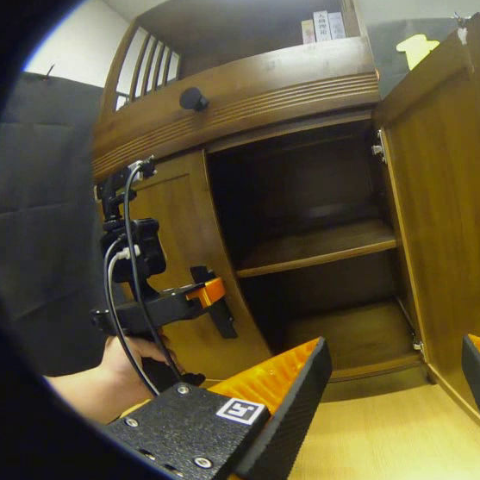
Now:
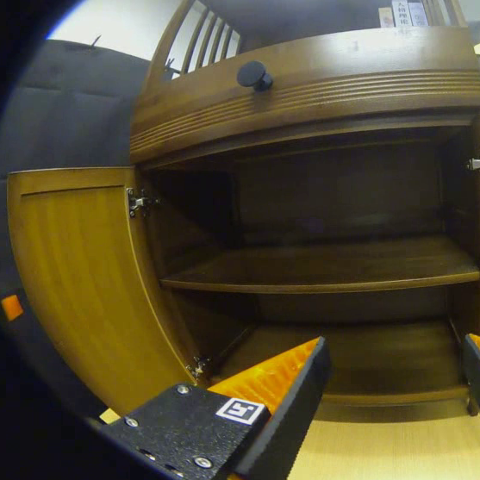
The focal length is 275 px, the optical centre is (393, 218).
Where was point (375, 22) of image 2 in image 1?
[299, 34]
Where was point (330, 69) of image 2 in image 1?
[253, 87]
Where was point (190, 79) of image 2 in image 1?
[139, 105]
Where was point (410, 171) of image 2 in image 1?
[340, 165]
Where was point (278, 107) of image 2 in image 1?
[214, 122]
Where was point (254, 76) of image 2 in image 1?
[193, 100]
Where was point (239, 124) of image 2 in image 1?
[185, 140]
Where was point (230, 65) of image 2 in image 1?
[172, 92]
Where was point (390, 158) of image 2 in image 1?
[322, 156]
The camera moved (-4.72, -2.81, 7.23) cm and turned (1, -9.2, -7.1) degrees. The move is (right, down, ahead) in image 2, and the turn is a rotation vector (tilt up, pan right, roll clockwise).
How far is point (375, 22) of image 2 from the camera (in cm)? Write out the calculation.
Same point in image 1: (299, 34)
Lens distortion: too large to triangulate
Estimated depth ≈ 51.4 cm
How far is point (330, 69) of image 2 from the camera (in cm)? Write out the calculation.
Same point in image 1: (253, 87)
Lens distortion: too large to triangulate
Estimated depth ≈ 28.6 cm
